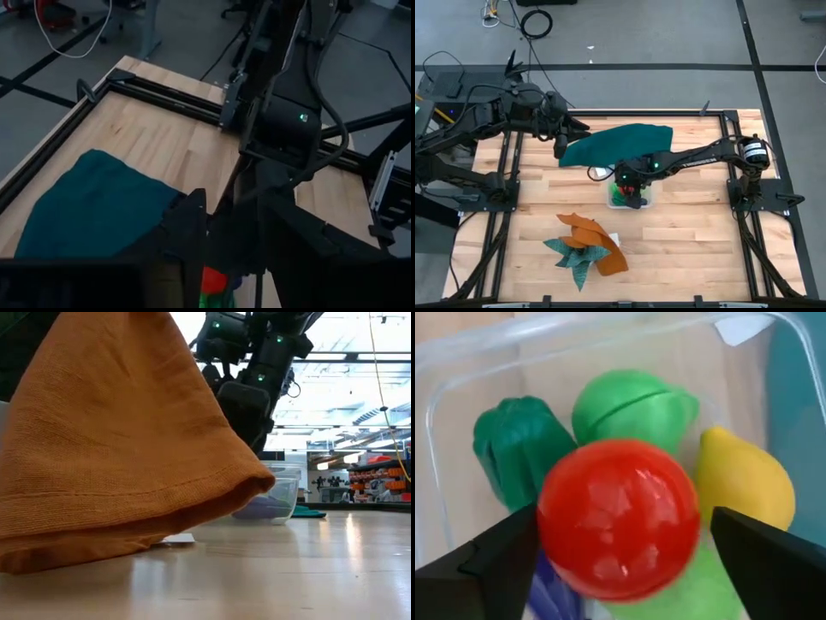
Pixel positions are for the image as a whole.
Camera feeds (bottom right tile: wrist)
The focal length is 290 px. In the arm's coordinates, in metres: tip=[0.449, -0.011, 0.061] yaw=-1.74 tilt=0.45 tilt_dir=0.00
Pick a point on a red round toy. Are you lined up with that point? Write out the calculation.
Red round toy: pixel (618, 516)
Spot straight below the gripper: (624, 518)
Offset right in the picture ≈ -0.002 m
Offset up in the picture ≈ 0.003 m
Picture right, in the arm's axes = (cos(yaw), sin(yaw)) = (cos(-1.74), sin(-1.74)) = (-0.168, -0.986)
Picture up, in the arm's axes = (-sin(yaw), cos(yaw)) = (0.986, -0.168)
Move = offset right × picture right + offset up × picture up = -0.002 × (-0.168, -0.986) + 0.003 × (0.986, -0.168) = (0.003, 0.001) m
Target = tip + move = (0.449, -0.011) + (0.003, 0.001) = (0.452, -0.010) m
Distance to move = √(0.003² + 0.001²) = 0.003 m
Lined up (within 0.02 m)? 0.003 < 0.02, so yes
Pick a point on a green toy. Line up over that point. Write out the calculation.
Green toy: pixel (514, 449)
Spot straight below the gripper: (624, 518)
Offset right in the picture ≈ -0.042 m
Offset up in the picture ≈ 0.025 m
Picture right, in the arm's axes = (cos(yaw), sin(yaw)) = (cos(-1.74), sin(-1.74)) = (-0.168, -0.986)
Picture up, in the arm's axes = (-sin(yaw), cos(yaw)) = (0.986, -0.168)
Move = offset right × picture right + offset up × picture up = -0.042 × (-0.168, -0.986) + 0.025 × (0.986, -0.168) = (0.032, 0.037) m
Target = tip + move = (0.449, -0.011) + (0.032, 0.037) = (0.481, 0.026) m
Distance to move = √(0.032² + 0.037²) = 0.049 m
Already lined up (within 0.02 m)? 0.049 ≥ 0.02, so no
